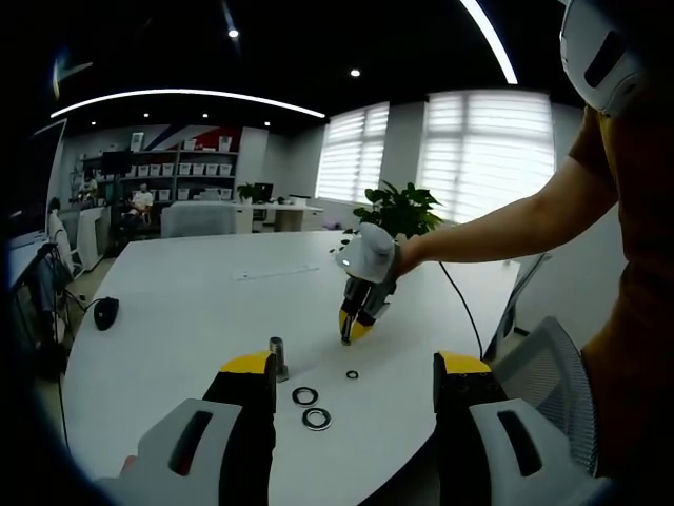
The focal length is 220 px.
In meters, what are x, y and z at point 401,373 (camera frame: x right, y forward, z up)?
(0.087, 0.323, -0.186)

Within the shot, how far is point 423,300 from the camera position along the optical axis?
630 mm

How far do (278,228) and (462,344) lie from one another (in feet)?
11.44

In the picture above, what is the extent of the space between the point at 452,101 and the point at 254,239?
2.97 m

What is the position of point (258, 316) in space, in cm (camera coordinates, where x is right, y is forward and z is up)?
(-18.5, 42.2, -11.7)

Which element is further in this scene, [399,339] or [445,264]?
[445,264]

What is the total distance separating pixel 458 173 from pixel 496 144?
62.9 centimetres

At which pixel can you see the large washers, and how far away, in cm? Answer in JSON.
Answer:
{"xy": [305, 395], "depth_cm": 25.8}

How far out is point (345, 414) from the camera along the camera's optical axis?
0.774 ft

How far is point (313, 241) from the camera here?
117.0cm

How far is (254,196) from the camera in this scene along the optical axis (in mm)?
3278

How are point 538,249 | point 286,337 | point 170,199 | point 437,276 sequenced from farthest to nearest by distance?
1. point 170,199
2. point 437,276
3. point 286,337
4. point 538,249

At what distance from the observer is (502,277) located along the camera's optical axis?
102.5 cm

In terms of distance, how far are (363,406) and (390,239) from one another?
0.23 meters

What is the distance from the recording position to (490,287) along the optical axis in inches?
32.90

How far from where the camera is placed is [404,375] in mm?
319

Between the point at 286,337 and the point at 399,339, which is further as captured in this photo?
the point at 399,339

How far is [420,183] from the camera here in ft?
8.99
